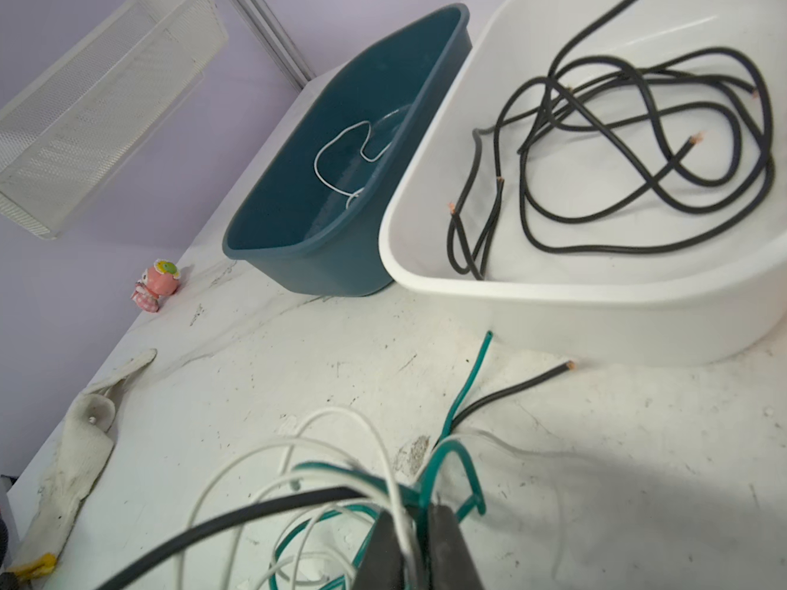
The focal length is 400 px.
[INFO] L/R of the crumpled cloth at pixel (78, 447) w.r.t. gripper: left
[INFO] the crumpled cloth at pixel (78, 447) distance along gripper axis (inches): 7.9
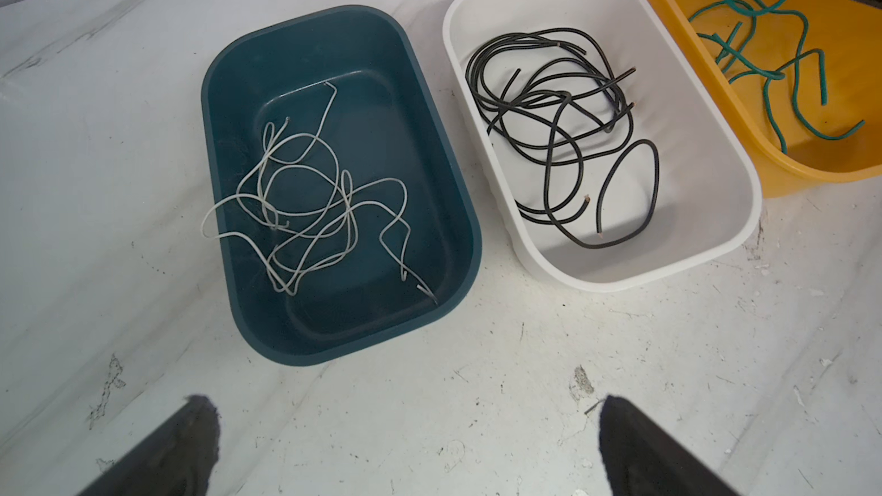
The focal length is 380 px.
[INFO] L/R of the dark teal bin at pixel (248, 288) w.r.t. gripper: left
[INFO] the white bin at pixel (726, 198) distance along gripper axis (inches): 6.7
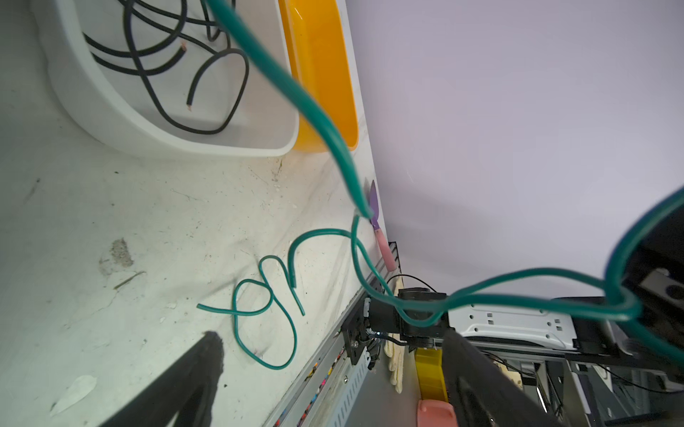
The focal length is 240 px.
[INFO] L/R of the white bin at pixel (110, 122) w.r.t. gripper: left
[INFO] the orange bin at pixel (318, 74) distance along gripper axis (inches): 15.6
